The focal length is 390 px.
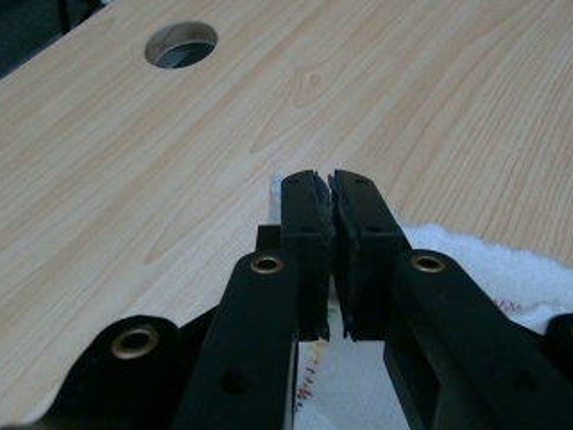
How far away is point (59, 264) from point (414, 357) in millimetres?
172

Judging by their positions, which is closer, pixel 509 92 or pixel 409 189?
pixel 409 189

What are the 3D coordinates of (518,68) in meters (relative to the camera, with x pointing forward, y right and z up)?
(0.218, 0.134, 0.084)

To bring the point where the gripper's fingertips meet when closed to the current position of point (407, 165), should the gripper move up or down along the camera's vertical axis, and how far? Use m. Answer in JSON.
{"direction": "up", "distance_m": 0.027}

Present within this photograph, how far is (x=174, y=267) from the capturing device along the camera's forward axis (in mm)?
177

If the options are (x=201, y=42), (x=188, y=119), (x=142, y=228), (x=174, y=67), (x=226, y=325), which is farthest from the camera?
(x=201, y=42)

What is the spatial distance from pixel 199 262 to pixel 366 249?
112 millimetres

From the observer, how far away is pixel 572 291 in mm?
152

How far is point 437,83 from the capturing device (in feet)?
0.719

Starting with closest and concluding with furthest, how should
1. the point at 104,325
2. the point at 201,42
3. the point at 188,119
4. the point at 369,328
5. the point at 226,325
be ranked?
the point at 226,325, the point at 369,328, the point at 104,325, the point at 188,119, the point at 201,42

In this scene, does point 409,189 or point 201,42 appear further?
point 201,42

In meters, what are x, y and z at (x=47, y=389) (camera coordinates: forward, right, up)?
(0.155, -0.095, -0.069)

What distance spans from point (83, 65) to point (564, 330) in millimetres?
294

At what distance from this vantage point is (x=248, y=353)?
0.183 ft

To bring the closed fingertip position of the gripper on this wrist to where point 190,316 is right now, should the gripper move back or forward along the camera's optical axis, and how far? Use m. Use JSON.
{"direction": "forward", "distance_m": 0.053}

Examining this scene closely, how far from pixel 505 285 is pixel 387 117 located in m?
0.104

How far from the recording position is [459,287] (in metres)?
0.068

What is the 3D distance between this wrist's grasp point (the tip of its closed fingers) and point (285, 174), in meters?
0.090

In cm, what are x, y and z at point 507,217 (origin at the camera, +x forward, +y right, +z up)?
(17.2, 10.0, -0.1)

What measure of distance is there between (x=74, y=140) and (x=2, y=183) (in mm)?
43

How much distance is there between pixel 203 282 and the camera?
172mm

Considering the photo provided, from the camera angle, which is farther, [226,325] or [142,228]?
[142,228]

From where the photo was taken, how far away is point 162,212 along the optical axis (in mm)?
193

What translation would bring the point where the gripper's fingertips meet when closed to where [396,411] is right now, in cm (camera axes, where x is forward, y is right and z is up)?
(2.6, 2.6, -6.8)

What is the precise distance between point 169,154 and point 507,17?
0.746 feet

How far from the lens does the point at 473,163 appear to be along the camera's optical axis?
18.8 cm

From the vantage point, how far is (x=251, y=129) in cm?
21.5
